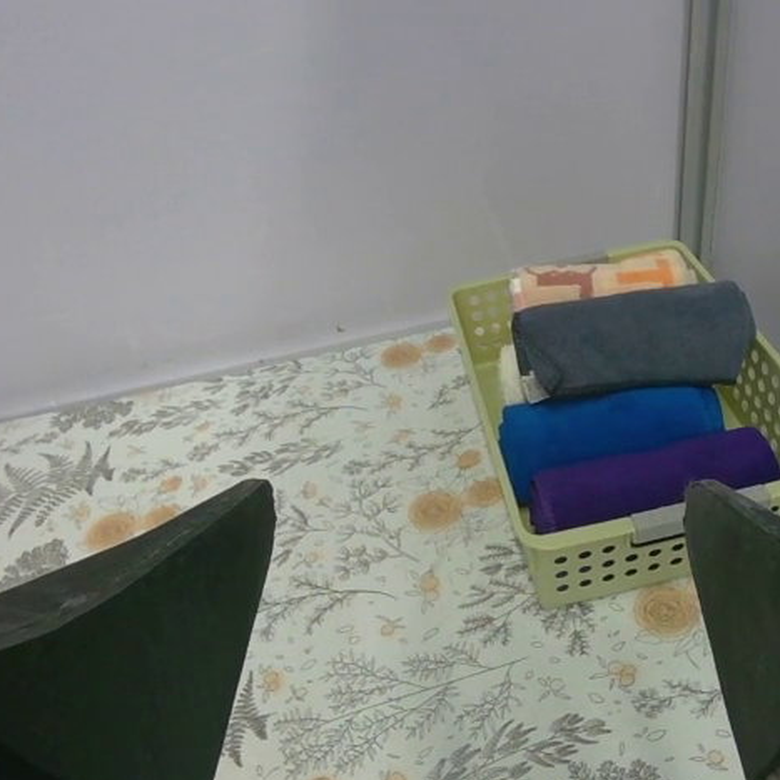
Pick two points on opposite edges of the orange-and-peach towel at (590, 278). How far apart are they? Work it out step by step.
Real size ≈ 13.5 cm
Opposite edges: (511, 290), (685, 264)
Apparent size = sqrt((685 - 511)^2 + (290 - 264)^2) = 176 px
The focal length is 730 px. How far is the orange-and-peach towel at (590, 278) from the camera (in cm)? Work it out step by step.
Distance from the camera = focal length * real size / apparent size = 730 * 13.5 / 176 = 56.0 cm
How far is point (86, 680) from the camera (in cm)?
8.0
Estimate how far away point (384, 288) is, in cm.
72.0
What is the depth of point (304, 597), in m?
0.502
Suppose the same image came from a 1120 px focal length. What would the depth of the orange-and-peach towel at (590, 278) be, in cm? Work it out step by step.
Distance from the camera = focal length * real size / apparent size = 1120 * 13.5 / 176 = 85.9 cm
